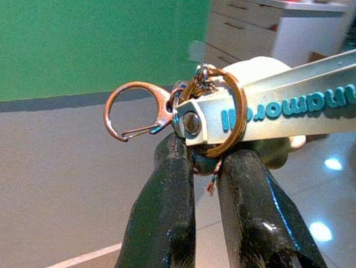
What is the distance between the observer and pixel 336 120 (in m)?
0.07

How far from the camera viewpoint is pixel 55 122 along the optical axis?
52.0 centimetres

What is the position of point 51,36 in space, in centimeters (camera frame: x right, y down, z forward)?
(-20.7, -15.9, 43.2)

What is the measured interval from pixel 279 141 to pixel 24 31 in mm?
453

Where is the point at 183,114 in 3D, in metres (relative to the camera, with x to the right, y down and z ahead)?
(0.002, -0.007, 0.092)

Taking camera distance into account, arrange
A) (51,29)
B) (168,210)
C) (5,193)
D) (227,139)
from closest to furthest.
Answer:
(168,210) → (227,139) → (51,29) → (5,193)

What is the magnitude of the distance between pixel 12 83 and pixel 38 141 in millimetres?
128

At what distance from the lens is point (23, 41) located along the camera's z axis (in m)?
0.42

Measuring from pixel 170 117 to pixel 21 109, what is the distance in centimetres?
47.6

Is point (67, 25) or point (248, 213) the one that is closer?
point (248, 213)

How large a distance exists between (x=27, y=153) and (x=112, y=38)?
28.5cm

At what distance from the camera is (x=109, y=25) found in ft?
1.50

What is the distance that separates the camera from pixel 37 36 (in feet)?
1.39

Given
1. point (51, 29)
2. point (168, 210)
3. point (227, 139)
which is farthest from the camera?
point (51, 29)

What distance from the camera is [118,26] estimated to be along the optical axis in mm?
466

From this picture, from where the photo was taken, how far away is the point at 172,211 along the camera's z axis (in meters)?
0.06

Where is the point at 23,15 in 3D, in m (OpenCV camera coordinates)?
(-0.235, -0.179, 0.402)

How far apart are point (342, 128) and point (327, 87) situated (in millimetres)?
12

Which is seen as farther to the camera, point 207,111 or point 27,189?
point 27,189

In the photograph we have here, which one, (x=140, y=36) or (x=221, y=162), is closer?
(x=221, y=162)

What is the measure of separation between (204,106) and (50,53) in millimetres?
439

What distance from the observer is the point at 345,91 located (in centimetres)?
6.7

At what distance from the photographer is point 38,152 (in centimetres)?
54.1
